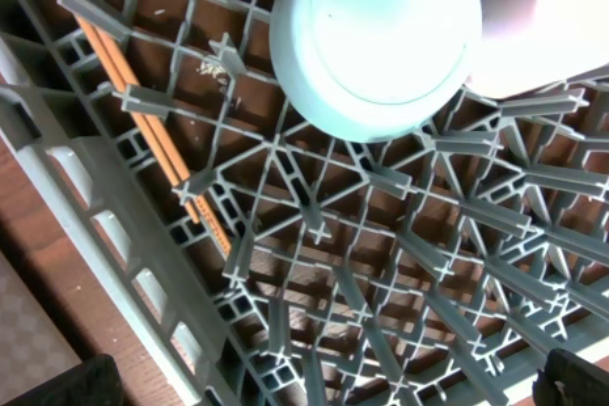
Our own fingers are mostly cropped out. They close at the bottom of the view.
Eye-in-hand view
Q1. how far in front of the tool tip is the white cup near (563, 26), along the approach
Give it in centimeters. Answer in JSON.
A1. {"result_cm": 15.5}

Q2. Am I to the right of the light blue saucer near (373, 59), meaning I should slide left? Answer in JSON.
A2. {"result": false}

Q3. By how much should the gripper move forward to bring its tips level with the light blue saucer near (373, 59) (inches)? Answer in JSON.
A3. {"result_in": 6.1}

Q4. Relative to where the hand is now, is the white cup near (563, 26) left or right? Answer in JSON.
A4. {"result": "right"}

